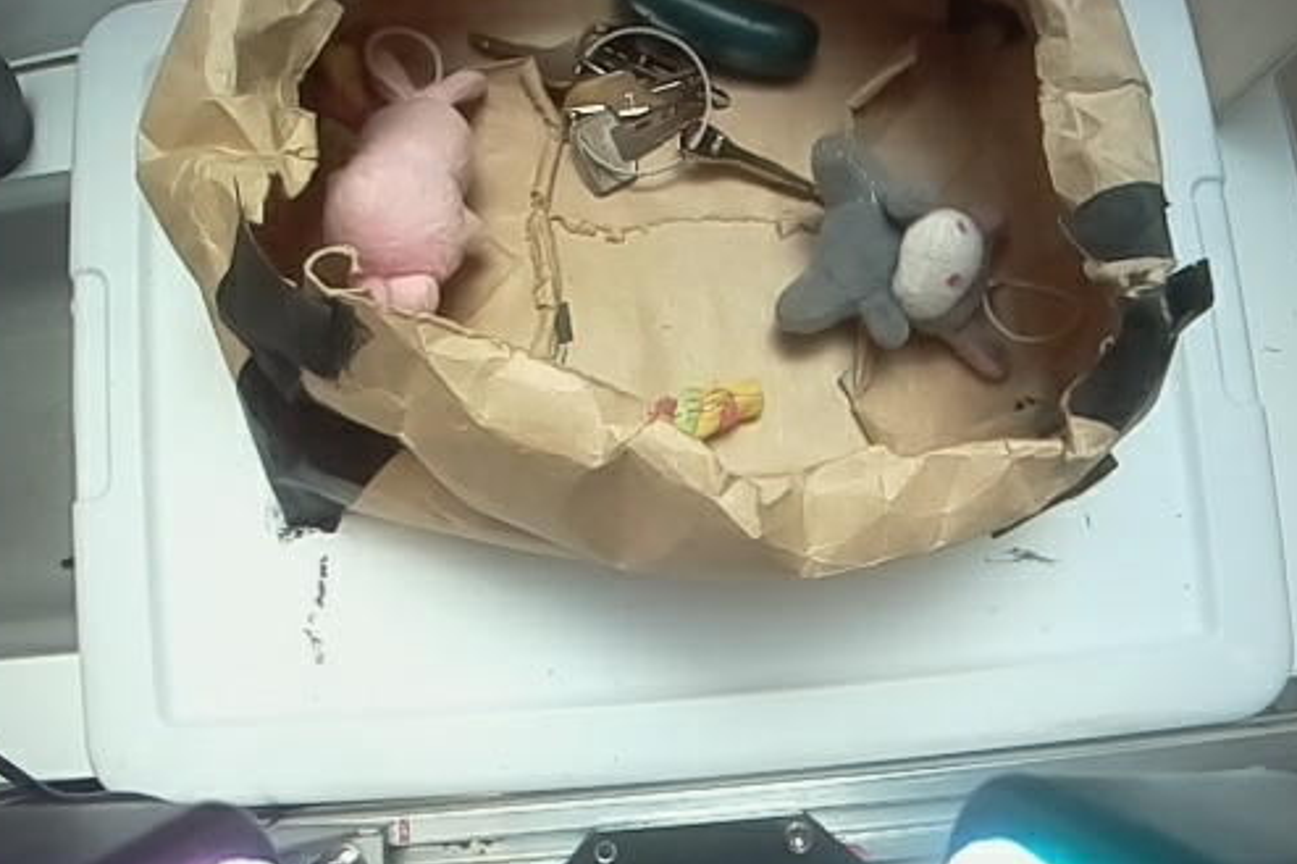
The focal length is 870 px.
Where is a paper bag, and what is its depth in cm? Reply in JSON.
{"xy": [978, 59], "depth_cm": 29.0}
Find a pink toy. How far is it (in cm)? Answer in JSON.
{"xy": [400, 195], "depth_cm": 25.4}
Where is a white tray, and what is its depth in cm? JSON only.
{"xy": [363, 663], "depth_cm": 29.9}
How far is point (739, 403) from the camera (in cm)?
29.2
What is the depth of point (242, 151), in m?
0.21
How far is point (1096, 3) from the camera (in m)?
0.20
